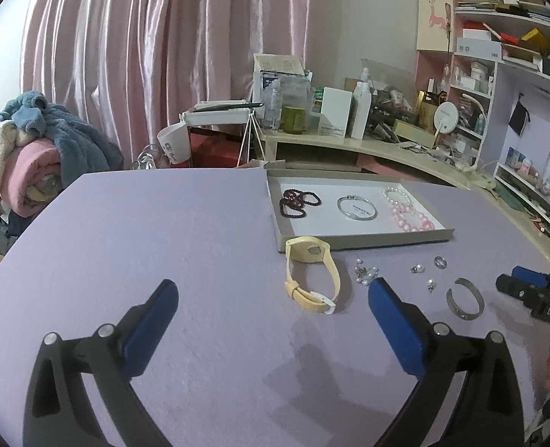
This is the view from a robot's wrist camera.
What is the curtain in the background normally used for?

It is normally used to cover a window and block light or provide privacy.

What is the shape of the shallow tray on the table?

Rectangular

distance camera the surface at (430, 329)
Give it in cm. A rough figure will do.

Close to 6 cm.

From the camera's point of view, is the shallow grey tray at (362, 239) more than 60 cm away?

no

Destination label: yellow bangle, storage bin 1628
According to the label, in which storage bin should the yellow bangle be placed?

The yellow bangle should be placed in storage bin 1628.

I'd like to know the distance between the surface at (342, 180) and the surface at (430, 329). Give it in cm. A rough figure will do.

40 cm

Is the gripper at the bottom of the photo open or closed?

It is open

